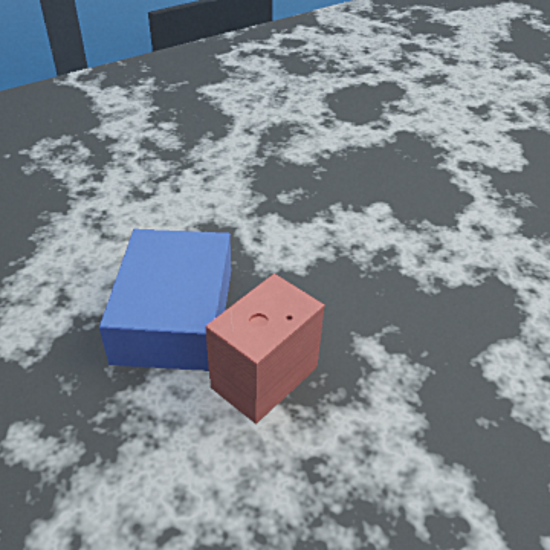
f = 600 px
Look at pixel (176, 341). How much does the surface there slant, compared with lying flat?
around 90°
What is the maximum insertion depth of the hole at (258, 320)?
around 0.003 m
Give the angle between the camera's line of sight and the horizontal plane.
around 44°
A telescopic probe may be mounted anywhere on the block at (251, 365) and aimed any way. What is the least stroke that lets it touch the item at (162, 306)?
around 0.007 m
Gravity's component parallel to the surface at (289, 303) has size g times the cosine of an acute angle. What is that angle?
around 90°
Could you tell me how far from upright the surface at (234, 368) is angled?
around 0°
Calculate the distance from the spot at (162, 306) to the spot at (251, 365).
around 0.094 m
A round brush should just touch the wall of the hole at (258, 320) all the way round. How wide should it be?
around 0.012 m
